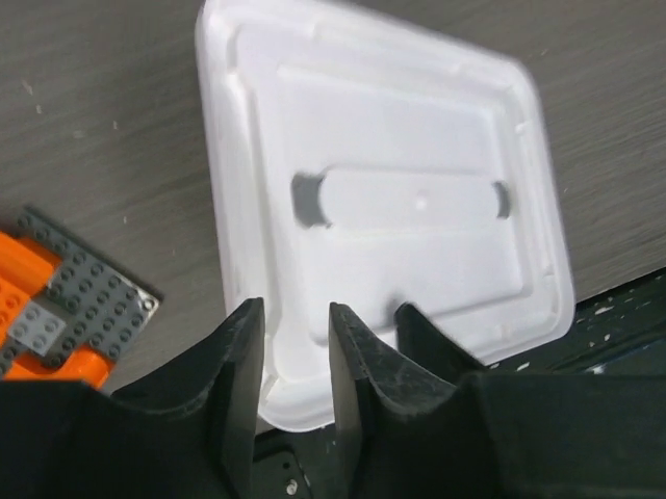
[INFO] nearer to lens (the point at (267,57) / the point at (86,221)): The point at (267,57)
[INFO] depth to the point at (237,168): 20.0 cm
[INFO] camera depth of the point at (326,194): 23.9 cm
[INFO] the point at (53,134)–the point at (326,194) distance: 23.3 cm
